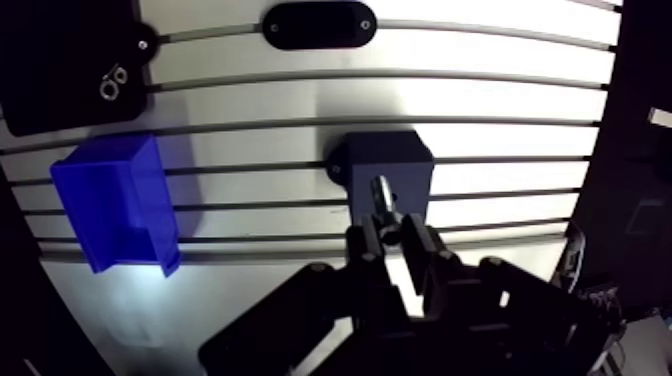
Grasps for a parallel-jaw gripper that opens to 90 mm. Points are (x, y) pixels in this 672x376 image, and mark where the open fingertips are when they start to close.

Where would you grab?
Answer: [[120, 127], [123, 169]]

